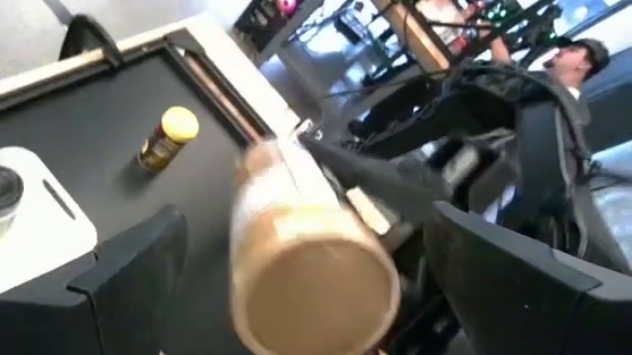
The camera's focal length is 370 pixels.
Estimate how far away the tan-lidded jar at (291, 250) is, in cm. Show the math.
Actual size ≈ 5.2 cm
Edge pixels: (232, 250), (382, 250)
Apparent size = 382 - 232 = 150 px
Depth = focal length * actual size / apparent size = 370 * 5.2 / 150 = 12.8 cm
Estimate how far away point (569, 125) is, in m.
0.31
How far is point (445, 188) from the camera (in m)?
0.19
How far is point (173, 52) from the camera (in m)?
0.68
